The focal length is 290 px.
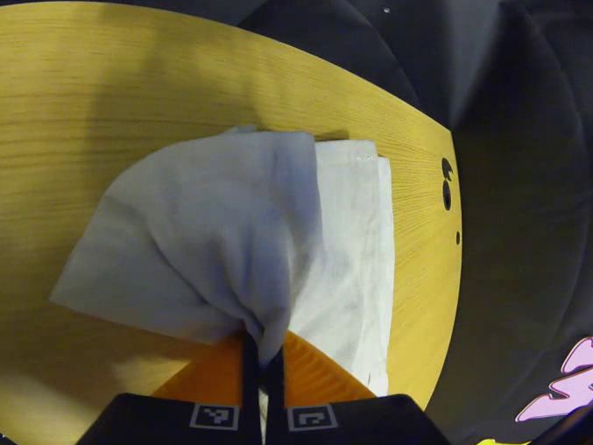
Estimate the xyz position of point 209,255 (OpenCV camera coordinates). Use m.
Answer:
(-0.038, 0.017, 0.117)

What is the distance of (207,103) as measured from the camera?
13.0cm

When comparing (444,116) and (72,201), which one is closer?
(72,201)

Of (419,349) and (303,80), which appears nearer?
(303,80)

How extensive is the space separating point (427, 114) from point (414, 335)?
0.521 m

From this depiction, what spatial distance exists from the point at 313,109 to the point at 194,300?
0.552 ft

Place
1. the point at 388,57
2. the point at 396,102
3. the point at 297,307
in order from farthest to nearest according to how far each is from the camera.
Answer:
the point at 388,57 > the point at 396,102 > the point at 297,307

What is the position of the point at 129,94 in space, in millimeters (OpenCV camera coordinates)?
(-75, -67, 99)

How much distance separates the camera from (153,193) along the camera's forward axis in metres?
0.106

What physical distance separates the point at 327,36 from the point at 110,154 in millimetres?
559

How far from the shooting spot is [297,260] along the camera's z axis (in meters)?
0.151

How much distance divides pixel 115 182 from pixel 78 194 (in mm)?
17

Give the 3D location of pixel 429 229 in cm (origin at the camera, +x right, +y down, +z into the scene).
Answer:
(19.3, 1.4, 37.4)

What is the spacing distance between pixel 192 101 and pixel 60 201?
0.282 feet

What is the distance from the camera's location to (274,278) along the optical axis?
12.8 cm

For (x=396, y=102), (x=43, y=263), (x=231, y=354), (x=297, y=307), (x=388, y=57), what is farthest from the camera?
(x=388, y=57)

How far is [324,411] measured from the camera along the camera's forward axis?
0.205 ft

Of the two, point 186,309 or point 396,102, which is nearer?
point 186,309

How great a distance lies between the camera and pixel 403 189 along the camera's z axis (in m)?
0.306

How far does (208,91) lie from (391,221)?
0.206 metres

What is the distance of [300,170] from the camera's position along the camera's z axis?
151 mm

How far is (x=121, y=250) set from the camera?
98 mm

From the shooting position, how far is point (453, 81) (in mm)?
463
